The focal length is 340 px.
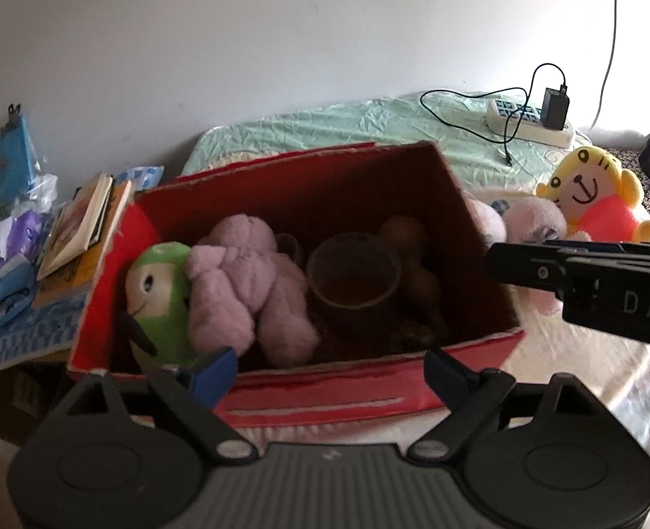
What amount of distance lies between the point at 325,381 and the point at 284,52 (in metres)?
0.578

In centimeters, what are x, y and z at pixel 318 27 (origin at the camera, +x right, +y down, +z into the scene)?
(-1.5, -42.3, 48.6)

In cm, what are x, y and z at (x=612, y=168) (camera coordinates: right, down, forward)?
(32.0, -11.0, 25.8)

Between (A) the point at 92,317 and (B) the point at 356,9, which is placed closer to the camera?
(A) the point at 92,317

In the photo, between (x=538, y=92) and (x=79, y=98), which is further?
(x=538, y=92)

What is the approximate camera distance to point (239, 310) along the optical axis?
0.655 ft

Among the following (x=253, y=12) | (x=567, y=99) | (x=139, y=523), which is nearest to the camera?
(x=139, y=523)

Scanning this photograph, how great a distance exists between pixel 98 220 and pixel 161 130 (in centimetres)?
25.5

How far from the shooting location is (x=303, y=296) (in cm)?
25.4

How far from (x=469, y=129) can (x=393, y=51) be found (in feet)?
0.684

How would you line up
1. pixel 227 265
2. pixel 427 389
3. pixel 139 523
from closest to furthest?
pixel 139 523, pixel 427 389, pixel 227 265

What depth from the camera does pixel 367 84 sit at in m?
0.579

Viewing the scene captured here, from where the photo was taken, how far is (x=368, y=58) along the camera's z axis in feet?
1.764

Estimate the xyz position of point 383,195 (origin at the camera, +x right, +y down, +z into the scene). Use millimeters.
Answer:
(55, -65, 304)

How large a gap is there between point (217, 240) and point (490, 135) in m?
0.469

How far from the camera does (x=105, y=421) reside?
59mm

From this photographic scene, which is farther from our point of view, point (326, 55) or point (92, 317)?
point (326, 55)

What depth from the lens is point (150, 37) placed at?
0.451 metres

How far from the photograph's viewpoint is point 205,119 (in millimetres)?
606

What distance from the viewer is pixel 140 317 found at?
213mm

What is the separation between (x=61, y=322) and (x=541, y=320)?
24.33 inches

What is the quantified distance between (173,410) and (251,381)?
94mm

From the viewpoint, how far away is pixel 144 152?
0.640 m
